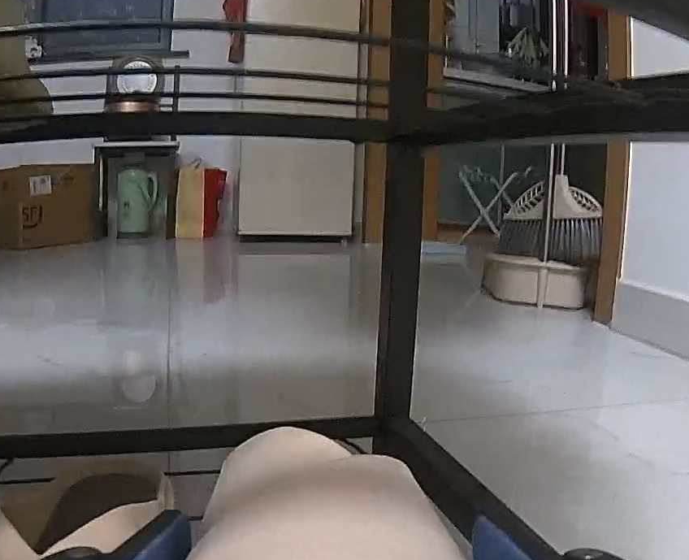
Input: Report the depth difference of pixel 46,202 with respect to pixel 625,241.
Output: It's 125 cm farther away.
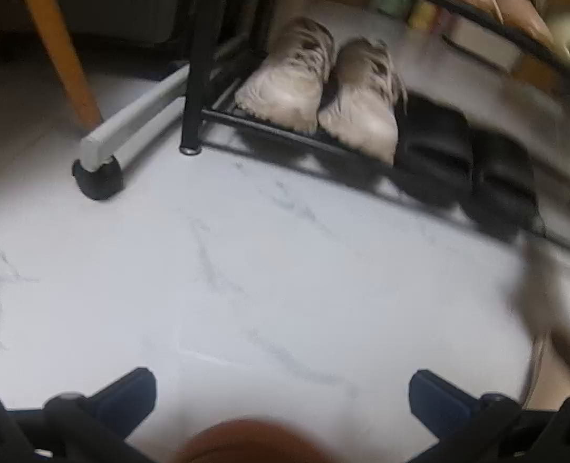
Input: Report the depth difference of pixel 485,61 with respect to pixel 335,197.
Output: It's 185 cm farther away.
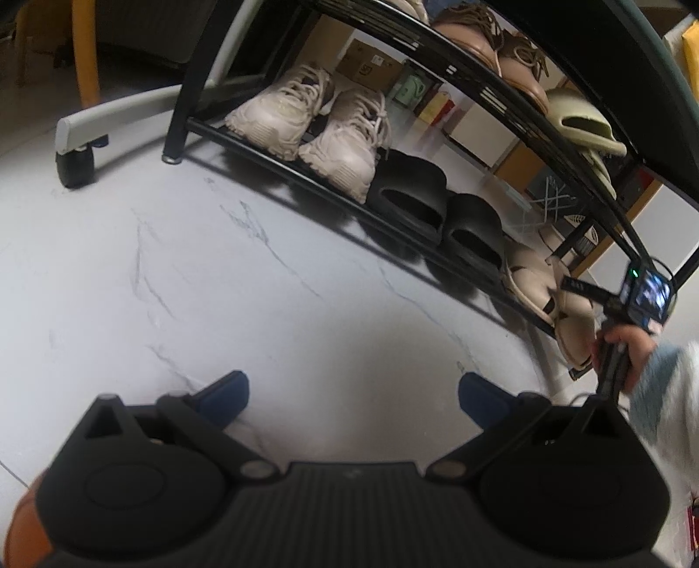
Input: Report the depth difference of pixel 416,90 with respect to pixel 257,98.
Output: It's 214 cm farther away.
